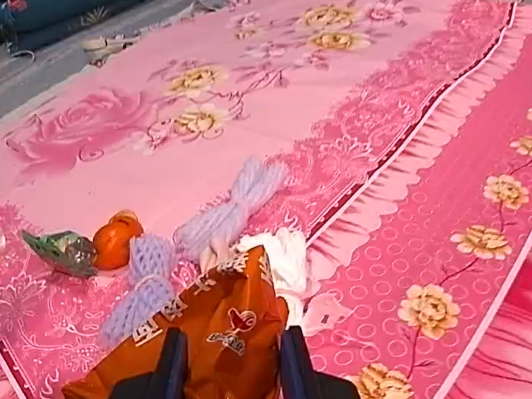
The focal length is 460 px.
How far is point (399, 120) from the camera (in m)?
0.546
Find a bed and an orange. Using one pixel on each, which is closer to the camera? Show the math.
Bed: at (494, 202), depth ~ 40.6 cm
Orange: at (118, 244), depth ~ 45.3 cm
Depths: 40.6 < 45.3
Answer: bed
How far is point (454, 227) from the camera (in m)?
0.396
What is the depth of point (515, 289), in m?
0.326
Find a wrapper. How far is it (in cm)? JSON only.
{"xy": [61, 250], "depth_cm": 42.7}
